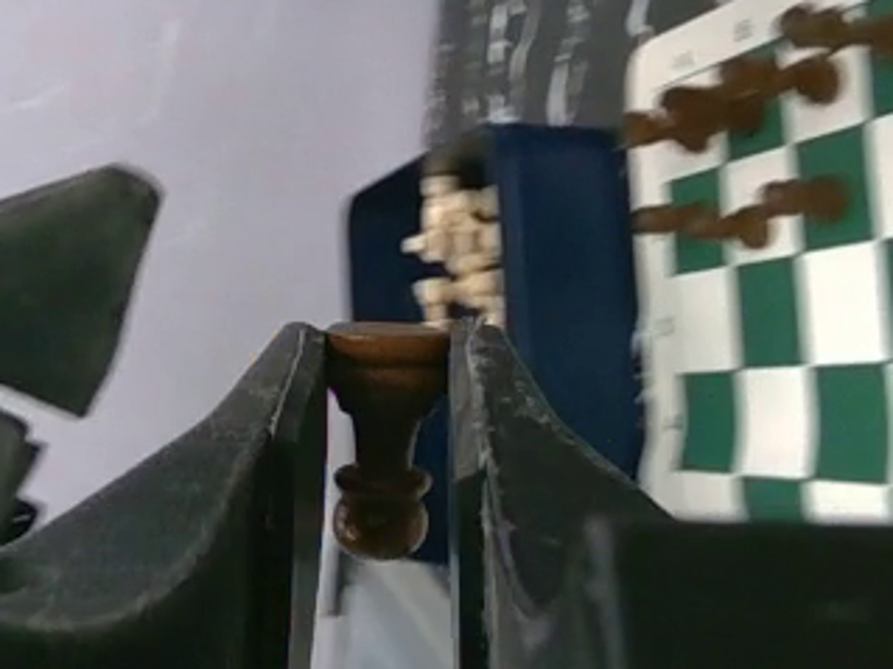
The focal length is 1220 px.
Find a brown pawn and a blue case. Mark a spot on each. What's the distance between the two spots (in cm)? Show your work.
Brown pawn: at (387, 356), depth ≈ 14.7 cm
Blue case: at (552, 166), depth ≈ 49.3 cm
Gap in the image plane ≈ 6.0 cm
Depth gap = 49.3 - 14.7 = 34.6 cm
Total distance = sqrt(gap in the image plane^2 + depth gap^2) = sqrt(6.0^2 + 34.6^2) = 35.1 cm
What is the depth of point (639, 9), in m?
0.496
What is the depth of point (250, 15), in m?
0.689
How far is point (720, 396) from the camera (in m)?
0.440
